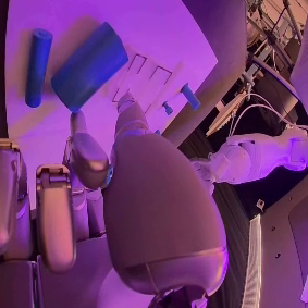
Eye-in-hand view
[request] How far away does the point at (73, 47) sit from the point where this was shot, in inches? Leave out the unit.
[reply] 3.6
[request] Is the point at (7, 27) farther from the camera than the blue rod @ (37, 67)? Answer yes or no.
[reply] No
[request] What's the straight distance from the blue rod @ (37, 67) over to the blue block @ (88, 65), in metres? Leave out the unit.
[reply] 0.038
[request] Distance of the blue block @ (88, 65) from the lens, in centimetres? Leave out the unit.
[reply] 9.2
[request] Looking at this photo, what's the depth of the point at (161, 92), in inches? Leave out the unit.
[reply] 9.5
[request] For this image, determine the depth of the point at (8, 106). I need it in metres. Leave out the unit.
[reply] 0.077
